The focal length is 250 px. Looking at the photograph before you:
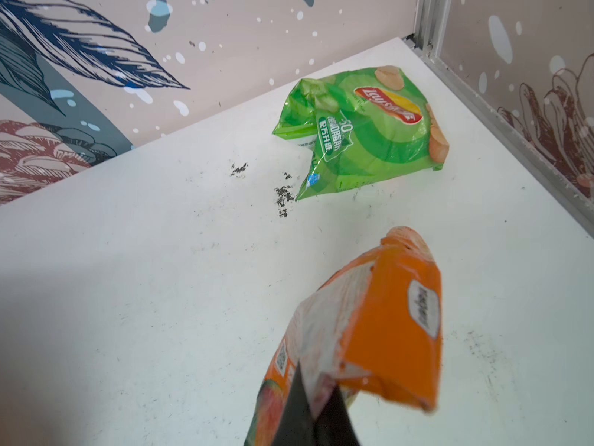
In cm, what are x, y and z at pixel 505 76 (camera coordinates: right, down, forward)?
(29.2, -19.2, 32.4)

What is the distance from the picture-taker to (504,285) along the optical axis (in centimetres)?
23.1

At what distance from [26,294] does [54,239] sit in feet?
0.255

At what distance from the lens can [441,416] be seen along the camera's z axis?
20.5 centimetres

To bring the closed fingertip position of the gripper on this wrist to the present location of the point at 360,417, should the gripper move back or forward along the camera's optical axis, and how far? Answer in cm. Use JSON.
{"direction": "forward", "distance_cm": 12.5}

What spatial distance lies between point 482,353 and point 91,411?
398 millimetres

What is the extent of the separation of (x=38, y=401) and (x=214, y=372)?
211 mm

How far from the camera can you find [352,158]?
0.850 ft

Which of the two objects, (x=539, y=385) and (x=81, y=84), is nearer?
(x=539, y=385)

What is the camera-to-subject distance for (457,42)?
39.2 centimetres

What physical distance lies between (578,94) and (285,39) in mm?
394

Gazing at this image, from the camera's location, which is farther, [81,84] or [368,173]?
[81,84]

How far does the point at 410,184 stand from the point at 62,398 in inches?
18.12

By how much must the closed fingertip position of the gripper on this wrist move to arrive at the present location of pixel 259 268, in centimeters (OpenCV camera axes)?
(-4.9, 0.1, 20.5)

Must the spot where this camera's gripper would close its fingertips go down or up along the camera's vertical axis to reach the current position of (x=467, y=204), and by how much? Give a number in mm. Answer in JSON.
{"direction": "up", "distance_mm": 68}

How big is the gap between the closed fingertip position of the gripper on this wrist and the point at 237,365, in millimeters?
202

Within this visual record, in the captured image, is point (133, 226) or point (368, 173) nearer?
point (368, 173)

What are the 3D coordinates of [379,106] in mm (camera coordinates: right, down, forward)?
(87, -114, 254)

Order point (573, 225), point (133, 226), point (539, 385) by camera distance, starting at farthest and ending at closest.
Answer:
point (133, 226)
point (573, 225)
point (539, 385)

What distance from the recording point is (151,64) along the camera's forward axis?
39.4 cm

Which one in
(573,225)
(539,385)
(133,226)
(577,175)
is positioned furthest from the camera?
(133,226)

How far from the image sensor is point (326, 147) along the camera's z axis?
24.4cm

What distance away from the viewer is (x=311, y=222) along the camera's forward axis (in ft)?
1.010

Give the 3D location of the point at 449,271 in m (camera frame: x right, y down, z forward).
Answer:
(0.159, 0.047, 0.250)

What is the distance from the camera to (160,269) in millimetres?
339

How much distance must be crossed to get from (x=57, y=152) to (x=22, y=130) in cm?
4.7

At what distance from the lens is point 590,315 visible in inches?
8.04
